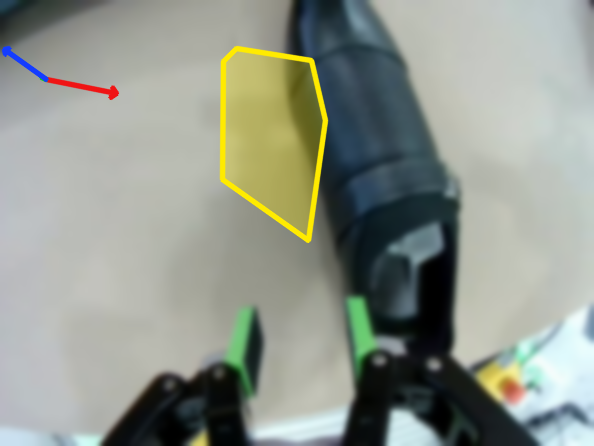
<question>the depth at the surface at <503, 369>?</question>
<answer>46.7cm.</answer>
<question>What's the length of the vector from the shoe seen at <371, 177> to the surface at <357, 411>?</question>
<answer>12.4cm.</answer>
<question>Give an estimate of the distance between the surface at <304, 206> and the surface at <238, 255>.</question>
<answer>6.3cm.</answer>
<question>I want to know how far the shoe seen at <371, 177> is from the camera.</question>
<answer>17.4cm.</answer>
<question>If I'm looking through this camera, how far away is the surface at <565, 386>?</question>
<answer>42.8cm.</answer>
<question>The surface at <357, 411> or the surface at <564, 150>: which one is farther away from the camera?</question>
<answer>The surface at <564, 150>.</answer>
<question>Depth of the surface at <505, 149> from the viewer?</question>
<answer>26.9cm.</answer>
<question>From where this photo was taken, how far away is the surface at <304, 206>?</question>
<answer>25.3cm.</answer>
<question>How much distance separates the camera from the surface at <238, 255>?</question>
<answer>25.4cm.</answer>
